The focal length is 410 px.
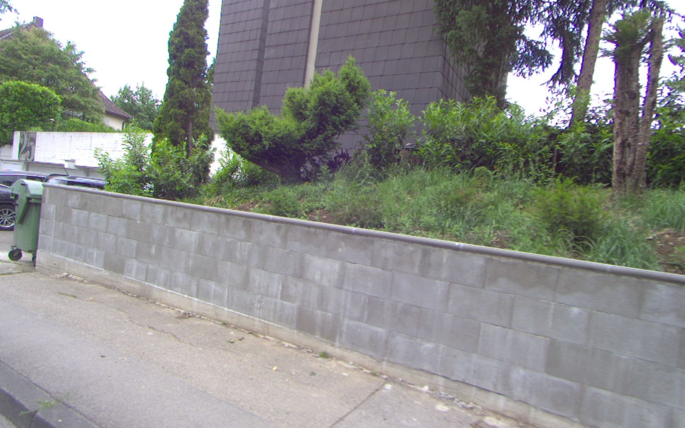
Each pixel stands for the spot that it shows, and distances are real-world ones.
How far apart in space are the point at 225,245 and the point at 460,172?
447cm

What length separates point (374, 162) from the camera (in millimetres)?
7611

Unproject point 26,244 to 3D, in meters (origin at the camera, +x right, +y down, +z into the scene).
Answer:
(-5.45, 0.51, 7.05)

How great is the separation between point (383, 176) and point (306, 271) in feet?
12.0

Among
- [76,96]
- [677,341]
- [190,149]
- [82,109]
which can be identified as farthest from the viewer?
[82,109]

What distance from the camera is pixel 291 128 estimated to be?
7107 millimetres

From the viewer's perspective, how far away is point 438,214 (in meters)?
5.60

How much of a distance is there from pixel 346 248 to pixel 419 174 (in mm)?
3273

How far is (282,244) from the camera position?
13.9 ft

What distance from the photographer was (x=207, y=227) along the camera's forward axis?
15.8 feet

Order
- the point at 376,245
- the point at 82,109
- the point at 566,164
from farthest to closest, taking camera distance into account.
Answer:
the point at 82,109 > the point at 566,164 > the point at 376,245

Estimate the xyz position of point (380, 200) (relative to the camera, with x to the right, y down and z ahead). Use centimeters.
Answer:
(49, -16, 528)

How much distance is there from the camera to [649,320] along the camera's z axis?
8.71 feet

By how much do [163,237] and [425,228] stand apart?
334 cm

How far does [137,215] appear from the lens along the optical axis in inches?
217

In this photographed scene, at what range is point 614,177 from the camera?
5.73 m

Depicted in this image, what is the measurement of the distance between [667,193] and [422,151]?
11.1ft

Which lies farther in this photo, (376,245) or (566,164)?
(566,164)

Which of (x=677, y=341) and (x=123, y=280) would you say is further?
(x=123, y=280)

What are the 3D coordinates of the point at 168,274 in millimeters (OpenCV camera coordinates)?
(-2195, 739, 5147)

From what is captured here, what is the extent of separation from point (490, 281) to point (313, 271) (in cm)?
166

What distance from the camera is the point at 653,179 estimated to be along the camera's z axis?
5.73m
